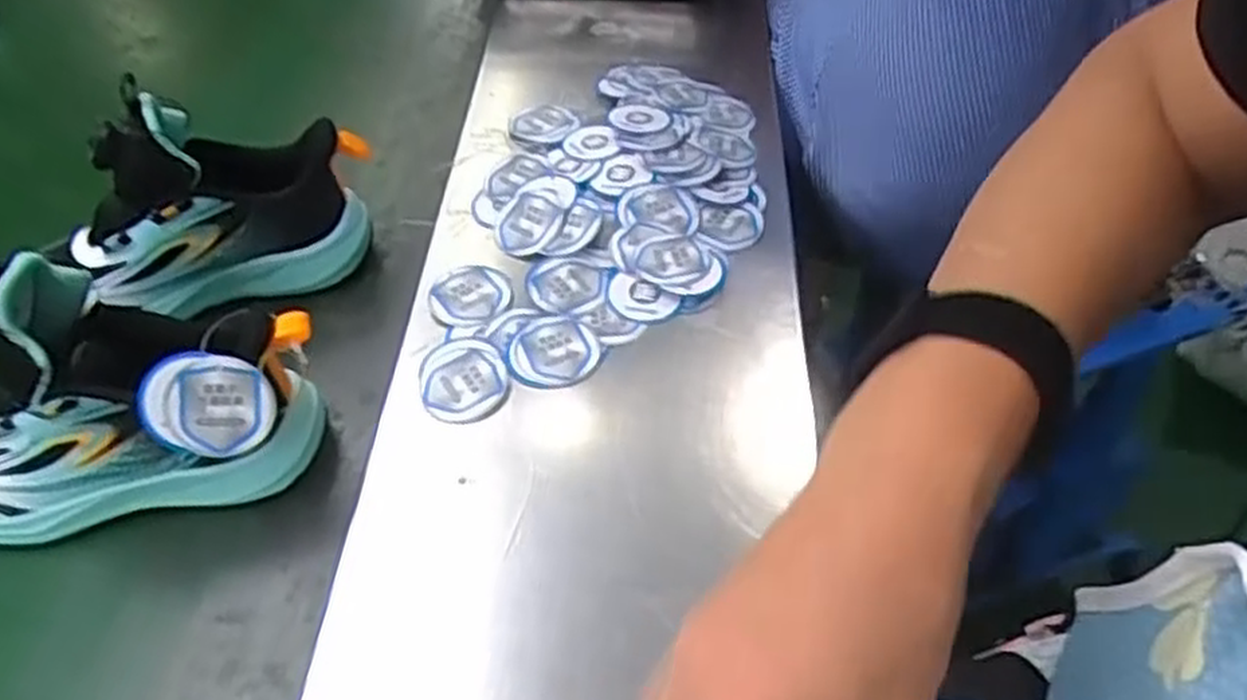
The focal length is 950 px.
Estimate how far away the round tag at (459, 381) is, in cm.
53.6
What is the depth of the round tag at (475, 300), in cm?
58.1
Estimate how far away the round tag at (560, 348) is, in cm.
54.8
